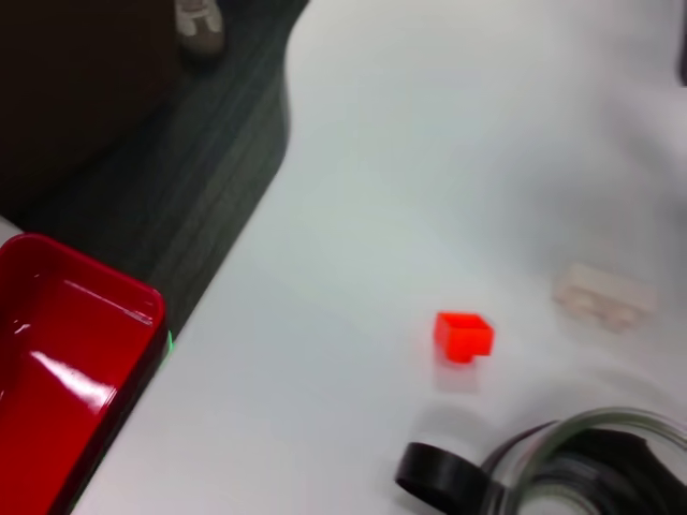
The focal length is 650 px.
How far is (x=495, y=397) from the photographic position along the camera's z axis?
22.9 centimetres

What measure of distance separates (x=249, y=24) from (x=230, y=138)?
0.822 ft

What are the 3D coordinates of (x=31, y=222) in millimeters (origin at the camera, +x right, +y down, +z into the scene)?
(-493, -57, 1017)

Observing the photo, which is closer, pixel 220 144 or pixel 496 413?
pixel 496 413

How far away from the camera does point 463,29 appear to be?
287 mm

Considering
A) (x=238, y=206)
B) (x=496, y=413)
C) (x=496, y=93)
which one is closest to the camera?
(x=496, y=413)

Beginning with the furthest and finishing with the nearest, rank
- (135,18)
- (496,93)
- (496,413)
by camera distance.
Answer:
(135,18), (496,93), (496,413)

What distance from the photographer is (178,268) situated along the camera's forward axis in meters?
1.02

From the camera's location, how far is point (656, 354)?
0.24 meters

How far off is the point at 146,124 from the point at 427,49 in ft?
3.03

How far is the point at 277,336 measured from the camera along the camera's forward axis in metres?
0.23

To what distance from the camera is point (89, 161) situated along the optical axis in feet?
3.46

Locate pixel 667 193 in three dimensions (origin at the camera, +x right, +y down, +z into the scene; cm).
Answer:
(13.1, -2.7, 27.3)

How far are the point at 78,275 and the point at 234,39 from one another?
0.65 metres

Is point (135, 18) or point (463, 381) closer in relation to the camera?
point (463, 381)

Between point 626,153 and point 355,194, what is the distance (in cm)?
11.9

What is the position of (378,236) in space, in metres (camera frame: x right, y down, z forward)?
(0.011, -0.009, 0.246)

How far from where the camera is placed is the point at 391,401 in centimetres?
22.3

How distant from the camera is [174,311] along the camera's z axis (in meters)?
0.99

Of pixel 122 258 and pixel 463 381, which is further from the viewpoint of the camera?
pixel 122 258

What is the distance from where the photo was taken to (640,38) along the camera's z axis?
0.987 ft

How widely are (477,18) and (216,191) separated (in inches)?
33.09

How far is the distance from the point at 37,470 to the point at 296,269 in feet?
1.88
